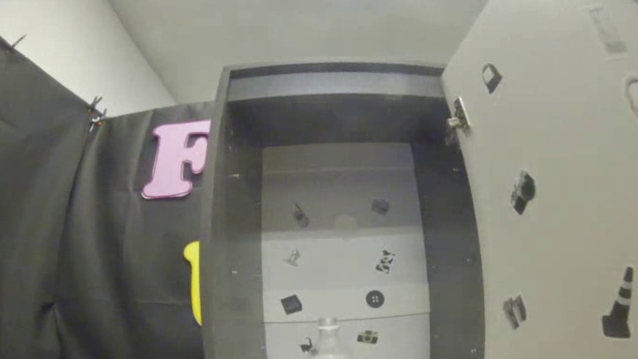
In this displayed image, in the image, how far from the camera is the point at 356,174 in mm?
727

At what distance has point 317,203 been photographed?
27.39 inches

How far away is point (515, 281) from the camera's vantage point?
265 mm

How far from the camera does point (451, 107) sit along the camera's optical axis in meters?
0.448

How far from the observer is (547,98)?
22.0 cm

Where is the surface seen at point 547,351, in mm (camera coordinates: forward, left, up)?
(178, -223, -174)

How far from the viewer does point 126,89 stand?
192.3 centimetres

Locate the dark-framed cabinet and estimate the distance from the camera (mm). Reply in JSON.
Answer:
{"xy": [234, 266], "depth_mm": 431}

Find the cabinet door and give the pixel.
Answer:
(600, 238)

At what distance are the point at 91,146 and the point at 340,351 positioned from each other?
128.8cm

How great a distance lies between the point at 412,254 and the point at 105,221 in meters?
0.981

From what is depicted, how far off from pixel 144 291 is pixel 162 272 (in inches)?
3.88

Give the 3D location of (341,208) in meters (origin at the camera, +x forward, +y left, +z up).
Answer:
(0.688, -0.053, -0.076)

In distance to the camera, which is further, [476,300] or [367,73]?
[367,73]

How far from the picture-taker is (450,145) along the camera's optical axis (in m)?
0.483

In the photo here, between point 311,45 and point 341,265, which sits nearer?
point 341,265

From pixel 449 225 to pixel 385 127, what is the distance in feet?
0.923

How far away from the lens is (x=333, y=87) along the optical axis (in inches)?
19.36
